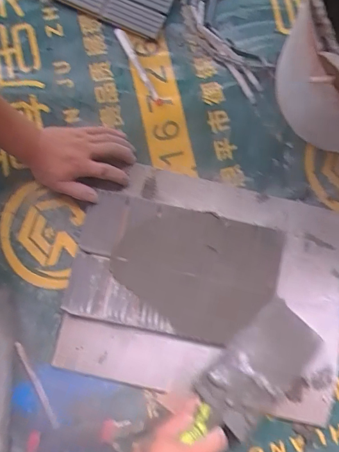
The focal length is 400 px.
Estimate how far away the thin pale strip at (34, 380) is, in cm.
58.4
